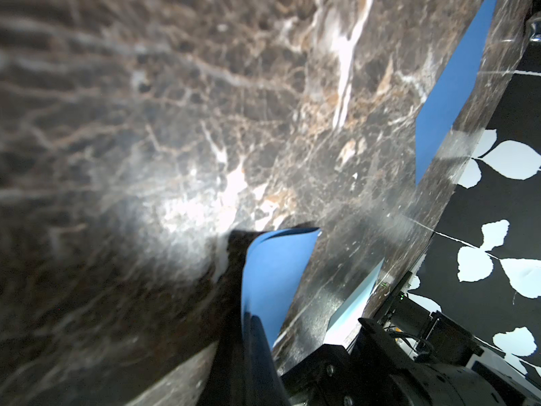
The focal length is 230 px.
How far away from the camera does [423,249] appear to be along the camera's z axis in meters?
0.67

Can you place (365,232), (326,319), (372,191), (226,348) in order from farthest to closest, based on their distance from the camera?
(326,319) > (365,232) > (372,191) > (226,348)

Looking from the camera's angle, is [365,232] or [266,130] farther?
[365,232]

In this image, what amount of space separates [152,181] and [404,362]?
0.597 ft

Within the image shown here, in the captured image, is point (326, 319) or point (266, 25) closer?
point (266, 25)

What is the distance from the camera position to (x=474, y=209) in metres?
0.66

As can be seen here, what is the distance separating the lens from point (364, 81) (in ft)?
0.32

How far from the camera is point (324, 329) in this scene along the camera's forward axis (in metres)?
0.22

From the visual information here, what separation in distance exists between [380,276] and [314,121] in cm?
31.2

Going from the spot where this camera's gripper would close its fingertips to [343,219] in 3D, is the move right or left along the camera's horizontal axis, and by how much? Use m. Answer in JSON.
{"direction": "right", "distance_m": 0.054}

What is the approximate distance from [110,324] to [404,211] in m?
0.29

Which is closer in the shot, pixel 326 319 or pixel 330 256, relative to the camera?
pixel 330 256

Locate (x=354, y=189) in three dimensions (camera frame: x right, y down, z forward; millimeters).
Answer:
(47, -8, 137)

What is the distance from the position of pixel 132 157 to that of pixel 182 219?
20mm

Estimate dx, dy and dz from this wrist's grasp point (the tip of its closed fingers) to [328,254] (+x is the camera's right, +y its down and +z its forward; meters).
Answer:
(0.046, -0.018, 0.053)

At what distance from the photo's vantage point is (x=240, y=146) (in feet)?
0.21

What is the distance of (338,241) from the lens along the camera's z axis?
0.504ft

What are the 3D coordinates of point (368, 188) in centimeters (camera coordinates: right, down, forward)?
(6.2, -0.9, 15.4)

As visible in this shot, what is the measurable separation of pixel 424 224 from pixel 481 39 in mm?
316

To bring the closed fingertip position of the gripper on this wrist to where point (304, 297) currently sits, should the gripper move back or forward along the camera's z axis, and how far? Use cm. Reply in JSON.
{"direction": "forward", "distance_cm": 5.3}

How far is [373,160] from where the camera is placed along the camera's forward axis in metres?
0.14

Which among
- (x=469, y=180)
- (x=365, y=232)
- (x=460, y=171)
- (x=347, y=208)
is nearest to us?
(x=347, y=208)

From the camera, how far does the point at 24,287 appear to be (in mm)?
38

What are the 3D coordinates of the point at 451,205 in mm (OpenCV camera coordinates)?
(498, 4, 691)

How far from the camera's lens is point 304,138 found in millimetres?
83

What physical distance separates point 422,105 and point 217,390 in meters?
0.19

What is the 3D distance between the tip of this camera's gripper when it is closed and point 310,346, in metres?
0.14
